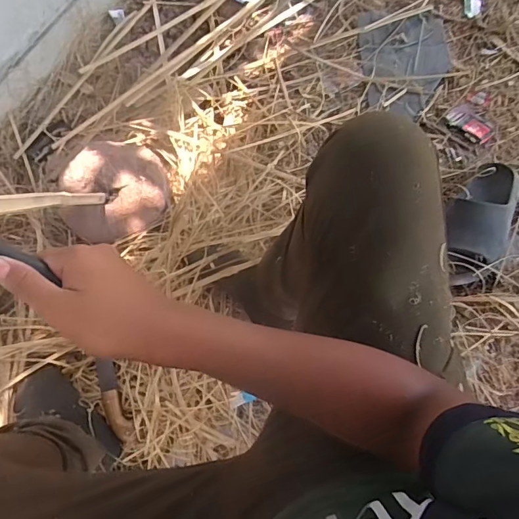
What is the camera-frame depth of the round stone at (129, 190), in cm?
88.8
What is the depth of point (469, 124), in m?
0.935
